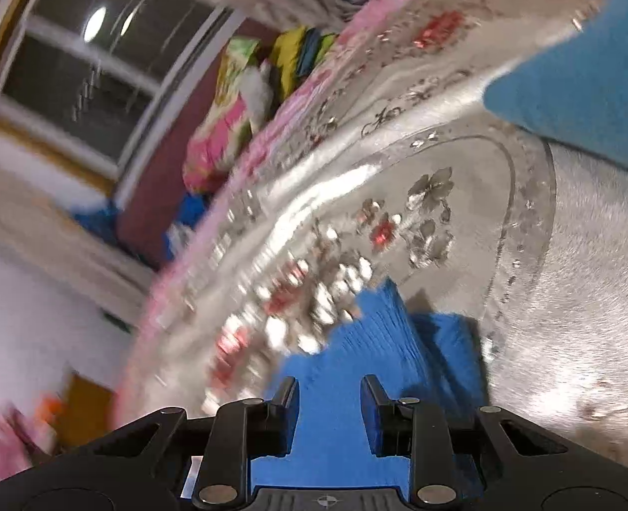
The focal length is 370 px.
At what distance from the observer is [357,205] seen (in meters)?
0.38

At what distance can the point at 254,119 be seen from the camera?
1424 millimetres

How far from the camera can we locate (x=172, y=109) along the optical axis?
1898 mm

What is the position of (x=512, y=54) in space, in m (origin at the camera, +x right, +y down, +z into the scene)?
(0.189, -0.203, 0.291)

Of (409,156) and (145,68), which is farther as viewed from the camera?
(145,68)

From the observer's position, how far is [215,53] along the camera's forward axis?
172.6 centimetres

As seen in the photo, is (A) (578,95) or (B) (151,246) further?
(B) (151,246)

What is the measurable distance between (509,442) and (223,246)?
0.67 meters

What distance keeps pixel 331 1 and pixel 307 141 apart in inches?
53.90

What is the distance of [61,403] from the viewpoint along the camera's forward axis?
1.22 metres

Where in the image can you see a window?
(77, 75)

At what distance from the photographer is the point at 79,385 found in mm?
1350

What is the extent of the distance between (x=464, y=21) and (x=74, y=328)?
252.8 cm

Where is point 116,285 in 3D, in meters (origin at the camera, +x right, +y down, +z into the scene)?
(-1.257, 0.163, 2.132)

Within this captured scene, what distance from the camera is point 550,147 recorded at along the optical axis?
0.653 ft

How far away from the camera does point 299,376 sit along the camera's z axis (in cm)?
28.2

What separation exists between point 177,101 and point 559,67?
2086 millimetres
